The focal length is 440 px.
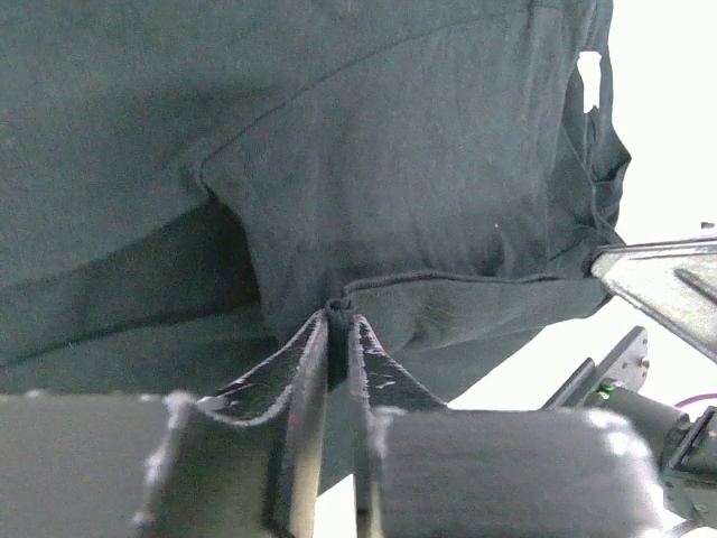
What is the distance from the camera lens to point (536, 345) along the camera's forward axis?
310 millimetres

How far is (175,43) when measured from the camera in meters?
0.132

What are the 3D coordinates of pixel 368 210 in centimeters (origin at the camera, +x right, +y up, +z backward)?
(0.5, 2.6, -18.6)

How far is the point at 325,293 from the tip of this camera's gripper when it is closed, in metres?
0.031

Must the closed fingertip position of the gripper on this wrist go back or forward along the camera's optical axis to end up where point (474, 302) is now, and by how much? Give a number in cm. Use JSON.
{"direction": "forward", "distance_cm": 5.8}

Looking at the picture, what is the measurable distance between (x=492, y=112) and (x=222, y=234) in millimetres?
147

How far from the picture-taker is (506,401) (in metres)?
0.300

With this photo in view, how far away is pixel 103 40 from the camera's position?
0.402 feet

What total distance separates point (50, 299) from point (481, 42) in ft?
0.667

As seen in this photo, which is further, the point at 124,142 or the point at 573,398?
the point at 573,398

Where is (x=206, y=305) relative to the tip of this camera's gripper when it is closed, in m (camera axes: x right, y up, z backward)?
(-0.047, 0.006, -0.004)

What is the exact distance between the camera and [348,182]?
178 millimetres

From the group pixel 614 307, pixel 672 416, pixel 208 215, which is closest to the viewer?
pixel 208 215

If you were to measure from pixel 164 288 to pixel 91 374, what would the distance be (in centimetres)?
3.5

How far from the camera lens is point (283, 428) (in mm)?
72

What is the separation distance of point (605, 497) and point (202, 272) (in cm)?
14.1

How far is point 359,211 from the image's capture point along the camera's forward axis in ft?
0.601

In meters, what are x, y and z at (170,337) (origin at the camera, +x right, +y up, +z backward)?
(-0.063, -0.022, -0.148)

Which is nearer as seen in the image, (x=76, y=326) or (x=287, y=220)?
(x=76, y=326)

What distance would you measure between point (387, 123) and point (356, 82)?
0.85 inches

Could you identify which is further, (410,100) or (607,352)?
(607,352)

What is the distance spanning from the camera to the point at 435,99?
0.195 m

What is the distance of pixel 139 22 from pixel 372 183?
0.098 metres

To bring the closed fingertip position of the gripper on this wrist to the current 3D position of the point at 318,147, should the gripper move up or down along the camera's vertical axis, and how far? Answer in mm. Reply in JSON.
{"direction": "up", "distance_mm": 65}

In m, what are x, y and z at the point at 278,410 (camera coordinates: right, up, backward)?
(-0.012, -0.022, -0.070)

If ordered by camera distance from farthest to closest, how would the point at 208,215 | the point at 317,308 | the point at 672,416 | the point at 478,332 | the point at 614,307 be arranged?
the point at 614,307 → the point at 672,416 → the point at 478,332 → the point at 317,308 → the point at 208,215

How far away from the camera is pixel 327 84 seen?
16.3 cm
